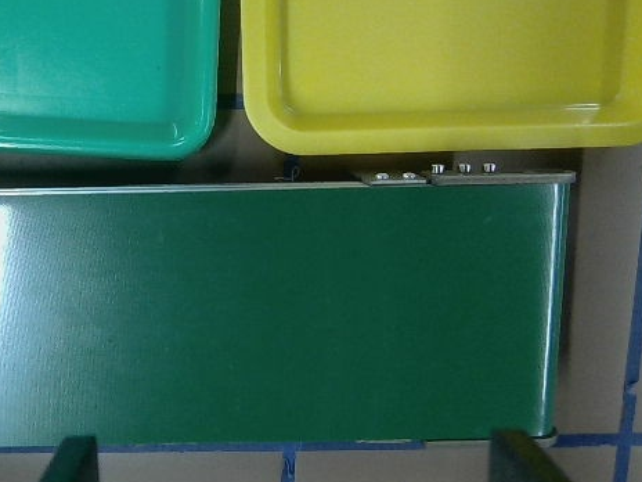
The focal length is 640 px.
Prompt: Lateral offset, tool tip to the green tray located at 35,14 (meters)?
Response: Left 0.14 m.

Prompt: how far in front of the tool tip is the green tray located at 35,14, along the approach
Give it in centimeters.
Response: Roughly 25 cm.

